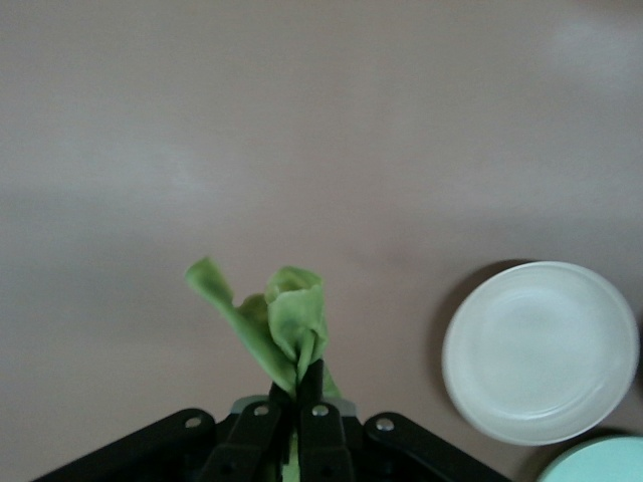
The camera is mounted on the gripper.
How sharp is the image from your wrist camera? Slightly soft and grainy
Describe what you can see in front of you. A black gripper at the bottom of the view is holding something soft, green and crumpled, like a piece of cloth. To the right are a round white dish and part of a pale mint-green one. They rest on a plain, slightly shiny greyish-beige surface.
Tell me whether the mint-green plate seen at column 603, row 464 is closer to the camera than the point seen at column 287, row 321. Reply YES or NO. NO
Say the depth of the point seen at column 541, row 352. ~416 mm
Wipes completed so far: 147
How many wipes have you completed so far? 147 wipes
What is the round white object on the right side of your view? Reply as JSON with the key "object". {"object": "plate"}
